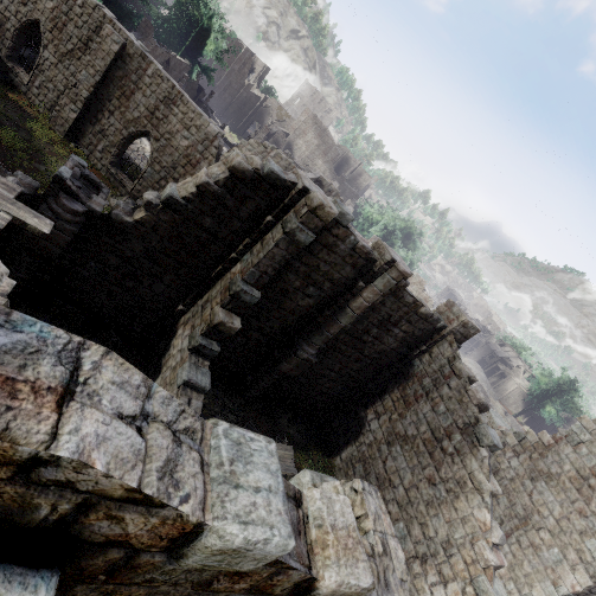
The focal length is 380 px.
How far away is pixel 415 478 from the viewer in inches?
570

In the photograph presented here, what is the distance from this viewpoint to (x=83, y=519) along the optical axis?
6.19ft

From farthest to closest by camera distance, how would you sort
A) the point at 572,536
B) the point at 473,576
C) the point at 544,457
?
the point at 544,457 → the point at 572,536 → the point at 473,576

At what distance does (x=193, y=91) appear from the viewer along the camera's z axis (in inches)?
1769

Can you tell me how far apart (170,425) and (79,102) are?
2314cm

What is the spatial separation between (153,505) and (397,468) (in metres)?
14.9

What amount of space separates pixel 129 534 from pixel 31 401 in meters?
0.98

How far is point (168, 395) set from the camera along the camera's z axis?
7.75 ft

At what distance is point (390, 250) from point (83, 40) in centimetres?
1931

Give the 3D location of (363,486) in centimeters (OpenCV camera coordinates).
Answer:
(89, 258, 550)

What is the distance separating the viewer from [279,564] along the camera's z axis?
110 inches

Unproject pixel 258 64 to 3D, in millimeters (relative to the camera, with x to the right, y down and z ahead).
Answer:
(-8069, -48157, 74087)

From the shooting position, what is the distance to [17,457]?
149 cm

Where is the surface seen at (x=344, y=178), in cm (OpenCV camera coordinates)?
(937, -2480, 7604)

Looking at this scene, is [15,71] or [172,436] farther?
[15,71]

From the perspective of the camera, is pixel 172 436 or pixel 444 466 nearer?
pixel 172 436

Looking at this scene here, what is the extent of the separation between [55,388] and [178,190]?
32.5 feet

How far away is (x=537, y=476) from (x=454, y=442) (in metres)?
5.14

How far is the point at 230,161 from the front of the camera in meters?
10.3

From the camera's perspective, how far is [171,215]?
35.4 feet

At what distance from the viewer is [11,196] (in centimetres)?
500

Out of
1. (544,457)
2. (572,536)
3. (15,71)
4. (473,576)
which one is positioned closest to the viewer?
(473,576)

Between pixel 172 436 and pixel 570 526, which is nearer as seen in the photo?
pixel 172 436
